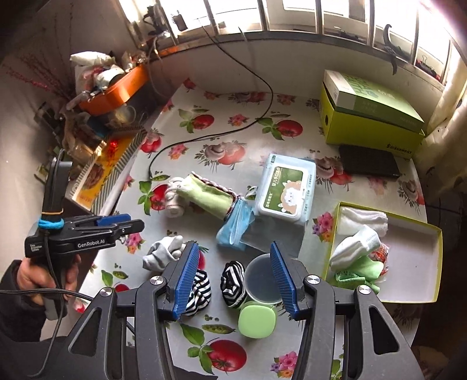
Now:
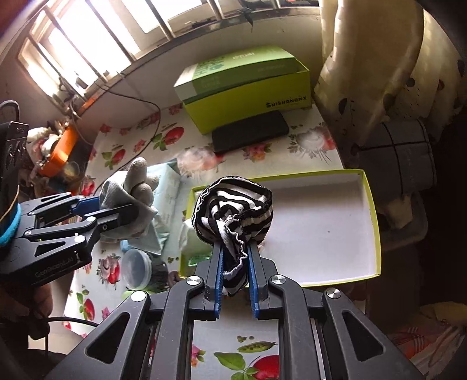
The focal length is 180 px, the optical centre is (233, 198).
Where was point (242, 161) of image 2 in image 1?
[367, 189]
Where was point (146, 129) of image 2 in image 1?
[244, 105]
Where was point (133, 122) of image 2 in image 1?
[226, 91]
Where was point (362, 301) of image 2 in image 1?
[418, 319]
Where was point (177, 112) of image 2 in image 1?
[288, 104]
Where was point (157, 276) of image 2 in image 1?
hidden
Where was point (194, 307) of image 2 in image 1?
on the gripper
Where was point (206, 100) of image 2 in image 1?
[354, 118]
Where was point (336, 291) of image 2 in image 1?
on the gripper
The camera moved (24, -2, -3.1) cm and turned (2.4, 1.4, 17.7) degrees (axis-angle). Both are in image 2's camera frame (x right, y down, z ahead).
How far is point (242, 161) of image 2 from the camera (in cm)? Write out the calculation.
Match in image 1: (367, 189)
Lens distortion: too large to triangulate
Estimated depth: about 34.0 cm
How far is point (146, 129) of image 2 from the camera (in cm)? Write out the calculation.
Match in image 1: (244, 105)
Lens distortion: too large to triangulate
Estimated depth: about 53.8 cm
